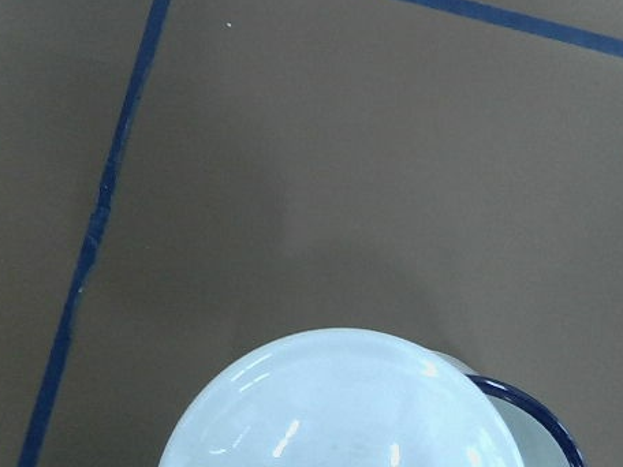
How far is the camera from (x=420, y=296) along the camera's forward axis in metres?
0.347

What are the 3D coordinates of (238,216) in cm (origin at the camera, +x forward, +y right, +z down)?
(34.6, -4.0, -0.9)

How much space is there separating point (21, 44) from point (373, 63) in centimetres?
19.5

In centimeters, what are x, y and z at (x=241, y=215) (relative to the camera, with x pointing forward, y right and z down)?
(34.6, -3.8, -1.0)

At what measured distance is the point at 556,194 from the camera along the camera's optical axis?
34.9cm

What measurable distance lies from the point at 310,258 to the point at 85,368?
13.4 centimetres

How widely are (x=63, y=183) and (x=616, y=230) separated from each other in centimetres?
30.4

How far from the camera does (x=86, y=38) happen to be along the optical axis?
1.137 feet

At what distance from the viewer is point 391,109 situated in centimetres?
34.8

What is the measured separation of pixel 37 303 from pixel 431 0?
0.892 ft

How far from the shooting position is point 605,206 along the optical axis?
0.350m

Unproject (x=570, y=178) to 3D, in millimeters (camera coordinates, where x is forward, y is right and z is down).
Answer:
(349, 142, -31)

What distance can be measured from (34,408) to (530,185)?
29.4cm

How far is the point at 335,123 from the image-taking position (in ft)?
1.140

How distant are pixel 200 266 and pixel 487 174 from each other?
0.165 metres

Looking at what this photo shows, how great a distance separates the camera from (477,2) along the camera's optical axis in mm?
349

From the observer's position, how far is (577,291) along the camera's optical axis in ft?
1.145

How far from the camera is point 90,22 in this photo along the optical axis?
13.65 inches
